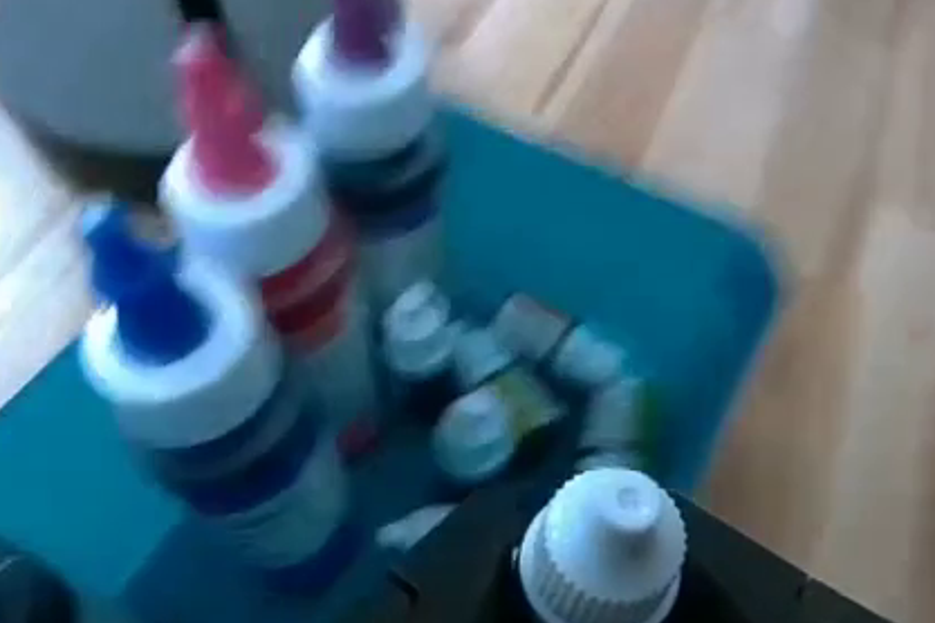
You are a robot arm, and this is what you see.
<question>For the teal tray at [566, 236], give the up-or-down offset from the gripper's boresight in the wrist image.
A. up by 0.029 m
B. down by 0.029 m</question>
<answer>A</answer>
<question>If the gripper moves 0.06 m in the direction it points, is it still short of the teal tray, or not?
A. Yes
B. No</question>
<answer>A</answer>
